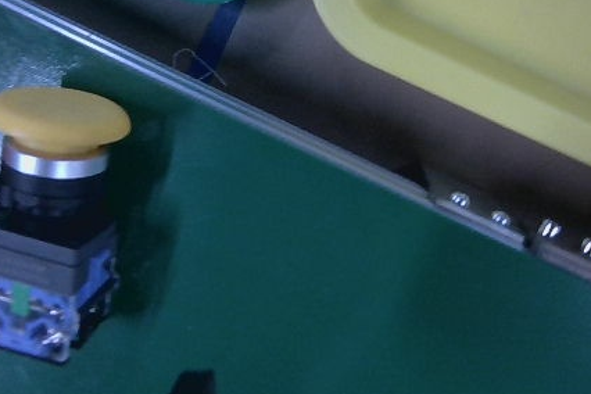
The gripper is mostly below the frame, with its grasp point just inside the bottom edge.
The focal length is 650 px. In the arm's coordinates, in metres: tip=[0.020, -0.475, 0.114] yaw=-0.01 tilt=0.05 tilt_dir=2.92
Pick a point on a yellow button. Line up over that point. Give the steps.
Yellow button: at (54, 121)
Going straight down, the gripper lands at: (405, 311)
Error right in the image ≈ -0.098 m
Error up in the image ≈ 0.065 m
Image right, in the arm's axes = (cos(yaw), sin(yaw)) = (cos(-0.01), sin(-0.01)) = (1.000, -0.010)
Image up, in the arm's axes = (-sin(yaw), cos(yaw)) = (0.010, 1.000)
Move = error right * image right + error up * image up = -0.098 * (1.000, -0.010) + 0.065 * (0.010, 1.000) = (-0.097, 0.066) m
New position = tip + move = (0.020, -0.475) + (-0.097, 0.066) = (-0.077, -0.409) m
Distance to move = sqrt((-0.097)^2 + 0.066^2) = 0.117 m
Already lined up (within 0.02 m)? 0.117 >= 0.02, so no
